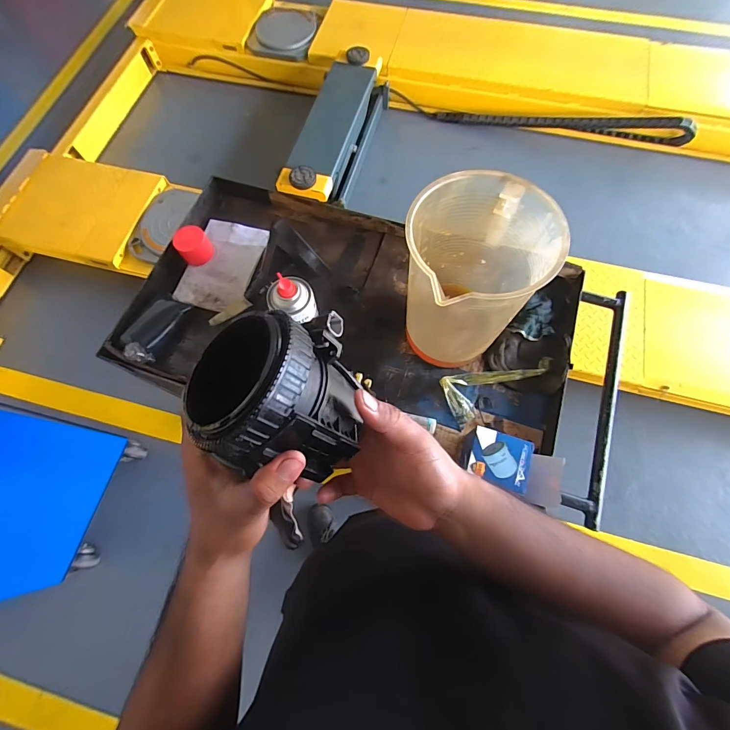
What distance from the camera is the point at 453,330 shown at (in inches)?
21.70

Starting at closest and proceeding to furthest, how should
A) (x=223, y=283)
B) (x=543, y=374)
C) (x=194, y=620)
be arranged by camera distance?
(x=194, y=620) < (x=543, y=374) < (x=223, y=283)

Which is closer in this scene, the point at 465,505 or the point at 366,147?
the point at 465,505

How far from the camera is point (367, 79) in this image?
199.5 cm

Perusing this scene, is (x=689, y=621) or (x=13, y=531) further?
(x=13, y=531)

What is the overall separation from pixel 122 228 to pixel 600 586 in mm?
2191

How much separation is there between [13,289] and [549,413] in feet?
8.209

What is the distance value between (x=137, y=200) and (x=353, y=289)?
1665 mm

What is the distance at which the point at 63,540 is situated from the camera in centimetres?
113.8

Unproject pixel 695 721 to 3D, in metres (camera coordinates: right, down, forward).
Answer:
(0.161, 0.174, 0.179)

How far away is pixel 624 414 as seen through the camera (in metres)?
1.405

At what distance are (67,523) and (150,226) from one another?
1.310m

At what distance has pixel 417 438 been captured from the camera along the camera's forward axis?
0.265 metres

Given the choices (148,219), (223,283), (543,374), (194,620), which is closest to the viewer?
(194,620)

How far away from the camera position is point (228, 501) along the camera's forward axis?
23.9 cm

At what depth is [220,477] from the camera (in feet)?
0.833

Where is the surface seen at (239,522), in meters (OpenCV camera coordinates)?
(-0.082, 0.102, 0.239)

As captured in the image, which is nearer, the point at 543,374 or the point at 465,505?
the point at 465,505

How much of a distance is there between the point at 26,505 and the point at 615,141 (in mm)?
3039

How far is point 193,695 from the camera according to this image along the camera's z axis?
0.872 ft

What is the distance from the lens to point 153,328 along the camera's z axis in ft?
2.368

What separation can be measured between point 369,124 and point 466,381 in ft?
6.757

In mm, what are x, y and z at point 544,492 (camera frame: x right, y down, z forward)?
(279, 199, 572)
